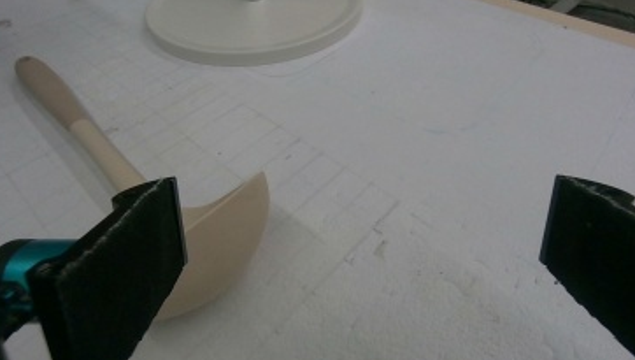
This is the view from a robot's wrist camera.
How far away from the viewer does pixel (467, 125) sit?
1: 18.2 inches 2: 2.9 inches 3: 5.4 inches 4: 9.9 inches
4
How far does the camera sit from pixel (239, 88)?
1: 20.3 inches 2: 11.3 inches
2
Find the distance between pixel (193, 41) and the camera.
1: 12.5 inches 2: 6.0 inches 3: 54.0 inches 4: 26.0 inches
1
